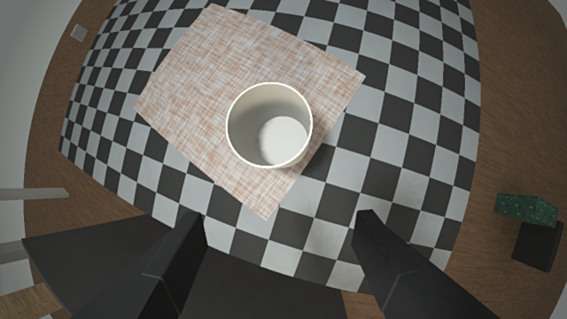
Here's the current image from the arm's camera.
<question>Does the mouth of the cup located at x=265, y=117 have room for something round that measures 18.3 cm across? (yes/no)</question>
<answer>No.</answer>
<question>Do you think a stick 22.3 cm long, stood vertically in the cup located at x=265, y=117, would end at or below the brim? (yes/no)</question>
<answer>No.</answer>
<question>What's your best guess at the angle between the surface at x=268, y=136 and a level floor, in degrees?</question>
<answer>0</answer>
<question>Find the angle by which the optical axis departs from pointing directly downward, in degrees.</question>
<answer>8</answer>
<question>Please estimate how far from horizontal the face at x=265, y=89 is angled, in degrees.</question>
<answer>89</answer>
